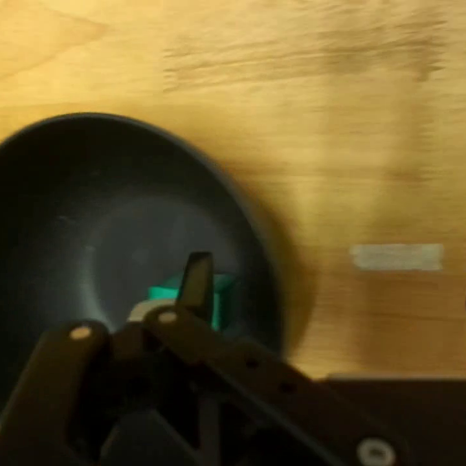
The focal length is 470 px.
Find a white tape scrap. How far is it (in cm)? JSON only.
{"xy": [375, 256], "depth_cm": 22.8}
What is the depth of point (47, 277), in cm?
27.1
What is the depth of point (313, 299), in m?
0.241
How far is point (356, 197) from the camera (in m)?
0.226
